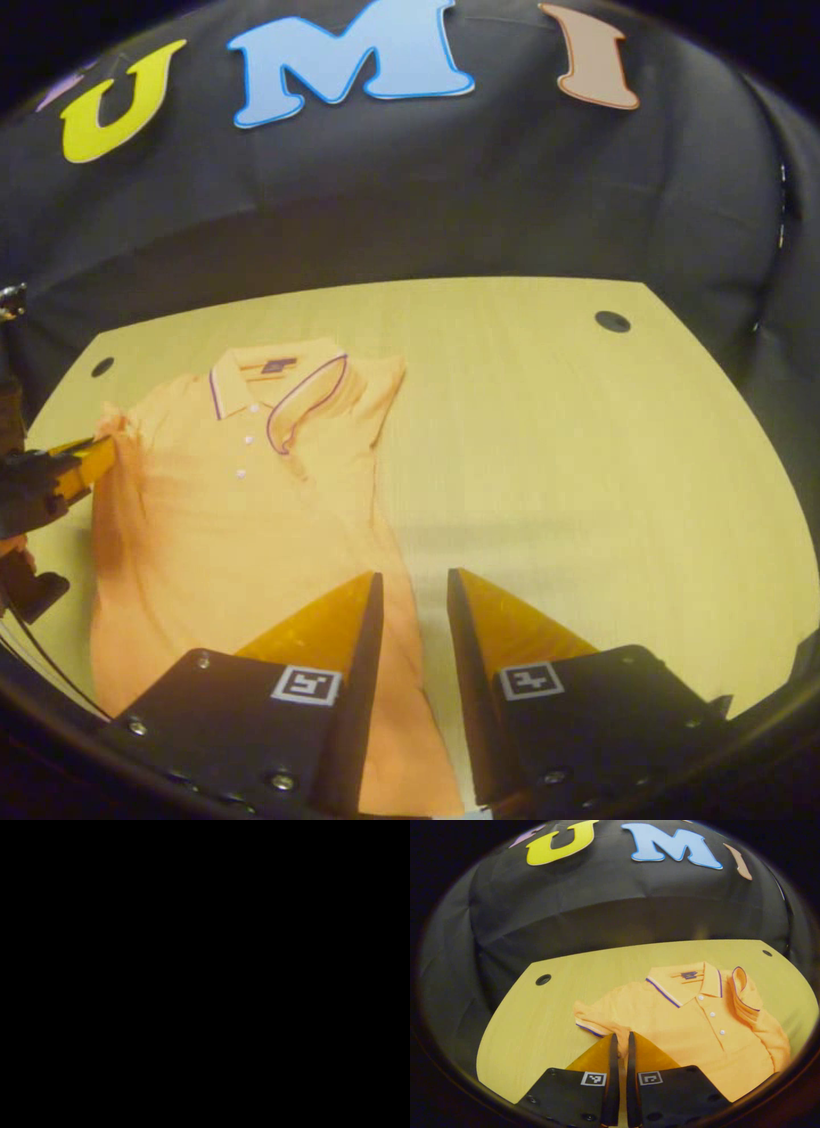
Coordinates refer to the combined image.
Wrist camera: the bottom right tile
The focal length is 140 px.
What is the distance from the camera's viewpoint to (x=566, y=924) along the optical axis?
0.444 meters

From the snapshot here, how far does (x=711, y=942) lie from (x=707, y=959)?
152 mm

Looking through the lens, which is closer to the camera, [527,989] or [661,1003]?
[661,1003]

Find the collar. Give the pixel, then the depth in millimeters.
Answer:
[689,975], 285 millimeters

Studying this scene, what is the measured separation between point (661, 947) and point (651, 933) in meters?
0.073

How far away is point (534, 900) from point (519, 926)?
144 mm

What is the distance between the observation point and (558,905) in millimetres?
404

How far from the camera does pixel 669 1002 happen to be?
0.777 feet

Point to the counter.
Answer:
(532, 1033)

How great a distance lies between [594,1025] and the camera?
0.590 feet

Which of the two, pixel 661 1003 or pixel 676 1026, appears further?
pixel 661 1003

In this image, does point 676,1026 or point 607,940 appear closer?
point 676,1026

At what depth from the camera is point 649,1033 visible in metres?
0.190

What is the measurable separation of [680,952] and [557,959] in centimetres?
42.7

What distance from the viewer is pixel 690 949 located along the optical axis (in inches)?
14.86

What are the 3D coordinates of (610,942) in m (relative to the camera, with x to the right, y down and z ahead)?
(-0.015, -0.129, 0.482)

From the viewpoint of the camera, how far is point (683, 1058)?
0.137m

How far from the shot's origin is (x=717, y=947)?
0.365m

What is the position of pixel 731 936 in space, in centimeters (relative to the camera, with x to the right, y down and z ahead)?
(48.7, -18.4, 39.6)
